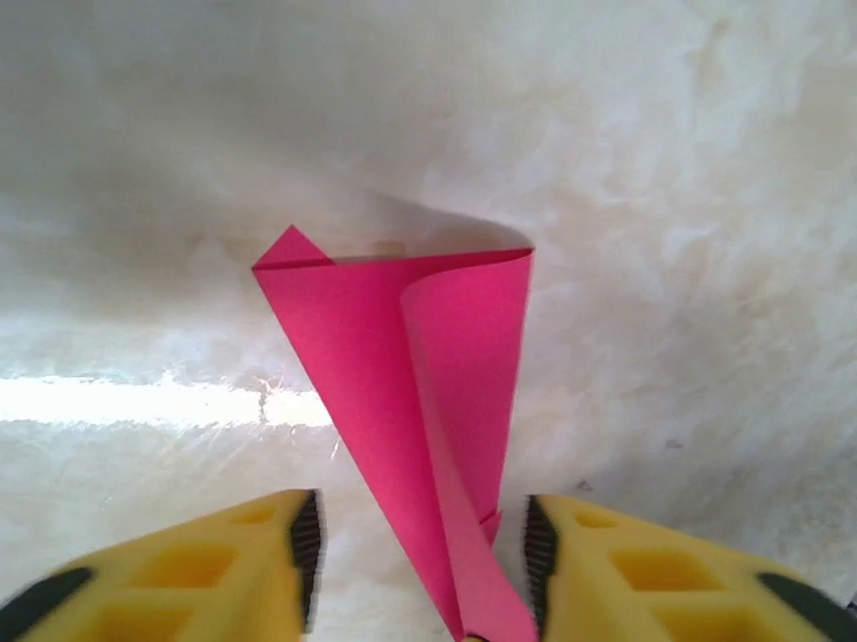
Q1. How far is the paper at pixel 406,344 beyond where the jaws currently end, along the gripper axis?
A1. 0.059 meters

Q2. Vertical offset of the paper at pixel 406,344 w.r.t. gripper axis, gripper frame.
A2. Up: 0.004 meters

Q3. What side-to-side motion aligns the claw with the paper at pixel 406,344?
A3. Left: 0.005 meters

